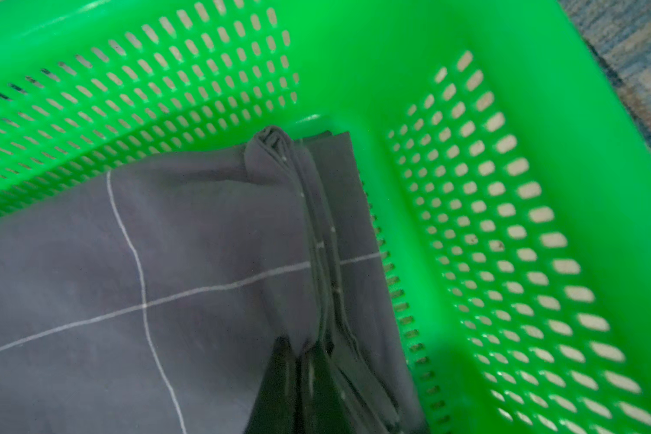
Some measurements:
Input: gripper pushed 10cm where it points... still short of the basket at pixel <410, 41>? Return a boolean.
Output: false
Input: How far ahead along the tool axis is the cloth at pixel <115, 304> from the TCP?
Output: roughly 2.1cm
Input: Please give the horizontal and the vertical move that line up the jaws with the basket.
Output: right: 4.4cm, then up: 8.6cm
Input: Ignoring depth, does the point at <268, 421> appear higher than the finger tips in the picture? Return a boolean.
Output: false
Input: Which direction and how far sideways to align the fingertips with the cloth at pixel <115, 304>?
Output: left: 7.2cm
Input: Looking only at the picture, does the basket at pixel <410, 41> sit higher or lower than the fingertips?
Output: higher
